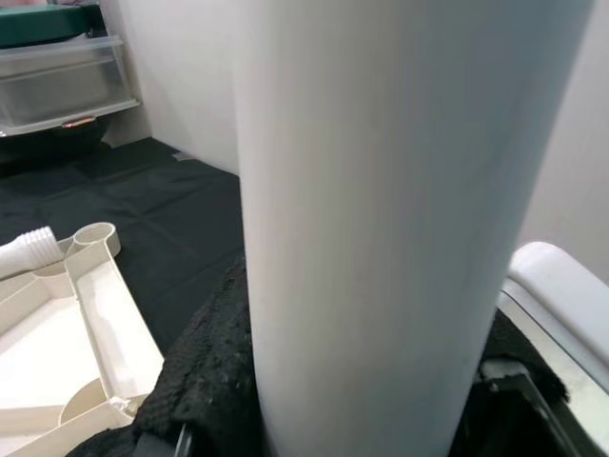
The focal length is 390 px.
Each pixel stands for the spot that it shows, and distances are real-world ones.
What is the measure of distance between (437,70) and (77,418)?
35.7 cm

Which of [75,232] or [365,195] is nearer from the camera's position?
[365,195]

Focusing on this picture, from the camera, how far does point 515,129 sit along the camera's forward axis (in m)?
0.046

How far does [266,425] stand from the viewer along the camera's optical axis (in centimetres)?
6.3

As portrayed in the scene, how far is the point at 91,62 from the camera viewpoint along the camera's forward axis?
0.770m

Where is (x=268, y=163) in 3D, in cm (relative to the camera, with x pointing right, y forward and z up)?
(-0.5, 5.3, 0.9)

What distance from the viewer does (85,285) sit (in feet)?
1.483

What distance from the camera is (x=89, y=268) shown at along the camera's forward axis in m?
0.476

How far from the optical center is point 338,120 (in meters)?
0.046

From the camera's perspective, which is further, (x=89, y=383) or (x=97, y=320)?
(x=97, y=320)

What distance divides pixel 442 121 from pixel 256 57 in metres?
0.024

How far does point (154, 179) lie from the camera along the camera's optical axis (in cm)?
72.8

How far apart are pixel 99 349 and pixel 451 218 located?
0.404 meters

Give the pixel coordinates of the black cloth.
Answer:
[182, 219]

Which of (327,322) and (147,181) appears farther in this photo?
(147,181)

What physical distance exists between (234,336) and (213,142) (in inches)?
29.38

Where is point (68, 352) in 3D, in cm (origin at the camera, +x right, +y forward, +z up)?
(-23.0, 37.3, -12.3)

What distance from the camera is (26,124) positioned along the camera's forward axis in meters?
0.727
